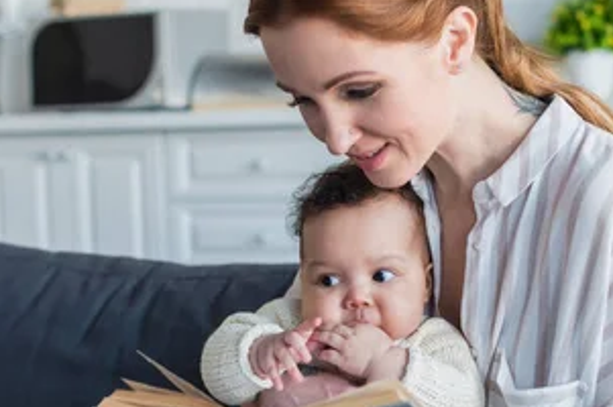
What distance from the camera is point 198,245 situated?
4.55 m

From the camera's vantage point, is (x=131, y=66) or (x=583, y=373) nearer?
(x=583, y=373)

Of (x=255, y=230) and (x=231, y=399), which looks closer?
(x=231, y=399)

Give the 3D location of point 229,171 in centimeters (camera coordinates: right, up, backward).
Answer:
(-20, 8, -448)

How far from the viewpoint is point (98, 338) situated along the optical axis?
2.36 meters

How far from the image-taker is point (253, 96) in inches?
187

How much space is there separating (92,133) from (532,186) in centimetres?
315

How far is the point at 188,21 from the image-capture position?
187 inches

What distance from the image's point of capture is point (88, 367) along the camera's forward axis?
2341 millimetres

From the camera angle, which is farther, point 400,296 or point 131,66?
point 131,66

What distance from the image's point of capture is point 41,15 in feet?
17.6

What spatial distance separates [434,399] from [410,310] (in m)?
0.17

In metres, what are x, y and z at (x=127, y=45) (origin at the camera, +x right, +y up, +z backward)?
(-0.49, 0.43, -4.73)

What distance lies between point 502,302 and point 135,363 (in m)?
0.78

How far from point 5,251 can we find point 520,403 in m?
1.19

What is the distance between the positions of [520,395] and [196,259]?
9.91ft

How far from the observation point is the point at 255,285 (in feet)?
7.46

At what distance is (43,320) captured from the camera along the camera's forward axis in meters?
2.42

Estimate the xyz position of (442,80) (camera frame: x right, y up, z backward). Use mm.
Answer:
(129, 116, -1637)

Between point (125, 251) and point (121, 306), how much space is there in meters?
2.31

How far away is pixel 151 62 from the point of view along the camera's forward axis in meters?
4.67
